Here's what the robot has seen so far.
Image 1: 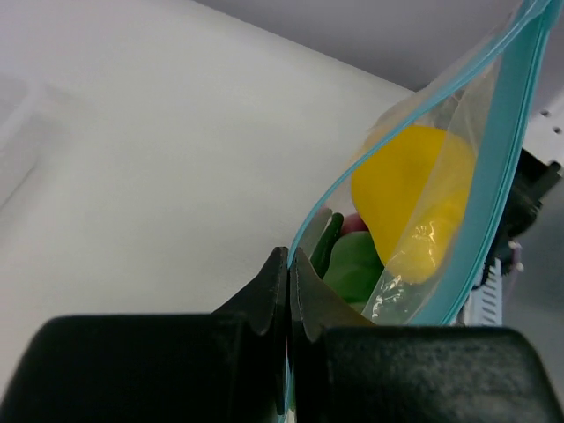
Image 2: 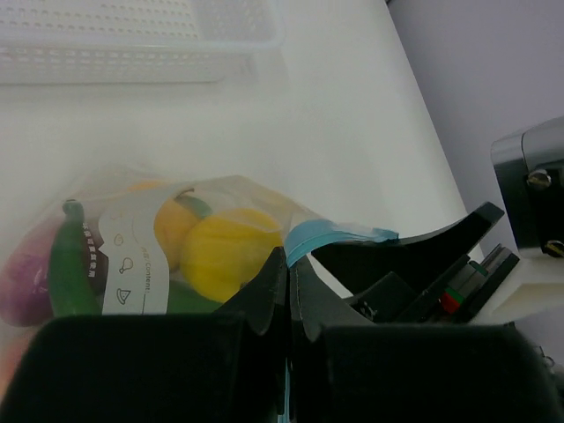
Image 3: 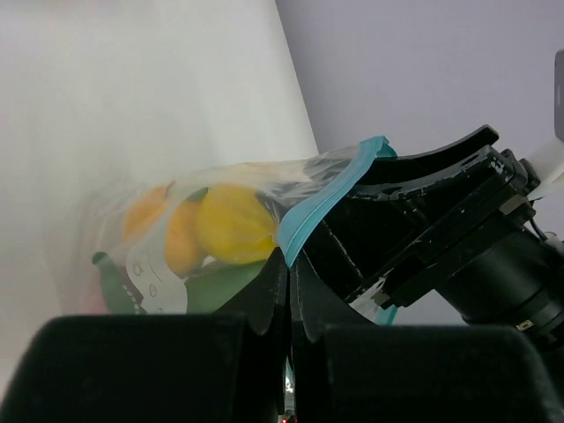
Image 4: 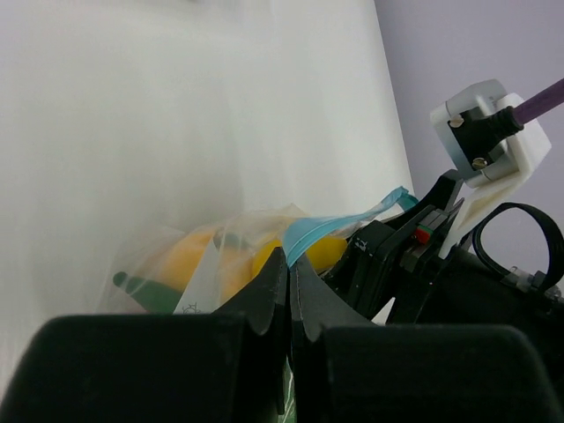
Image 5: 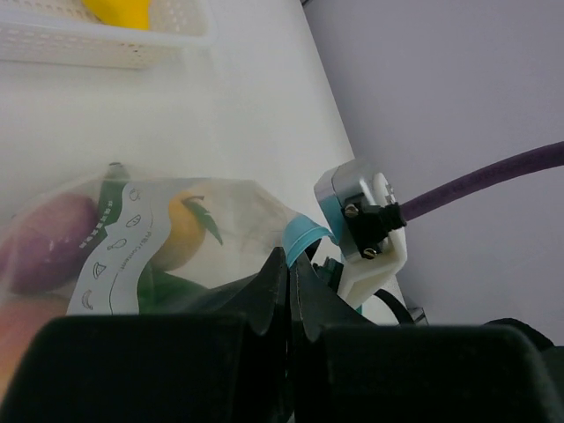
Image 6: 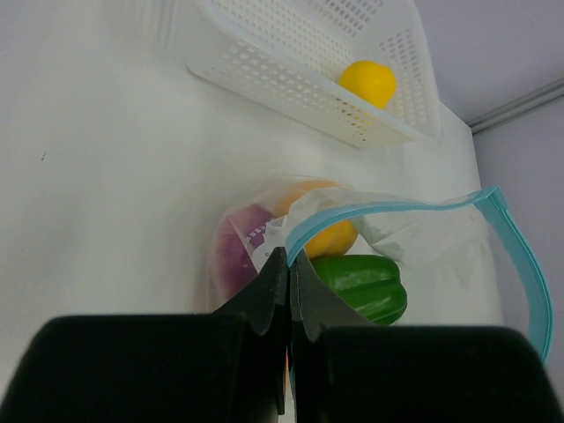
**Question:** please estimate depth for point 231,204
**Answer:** approximately 335 millimetres

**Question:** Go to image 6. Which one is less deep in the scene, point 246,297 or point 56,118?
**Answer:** point 246,297

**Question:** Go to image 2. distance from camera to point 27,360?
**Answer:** approximately 33 millimetres

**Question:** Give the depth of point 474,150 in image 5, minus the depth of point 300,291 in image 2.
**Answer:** 481 millimetres

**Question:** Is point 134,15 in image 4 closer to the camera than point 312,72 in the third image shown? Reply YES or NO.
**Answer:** YES

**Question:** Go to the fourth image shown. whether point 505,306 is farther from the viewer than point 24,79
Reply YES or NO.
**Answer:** NO

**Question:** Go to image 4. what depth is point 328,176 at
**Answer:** approximately 466 millimetres

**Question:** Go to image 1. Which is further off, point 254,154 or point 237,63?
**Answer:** point 237,63

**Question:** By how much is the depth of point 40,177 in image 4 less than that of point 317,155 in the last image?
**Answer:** 192 millimetres

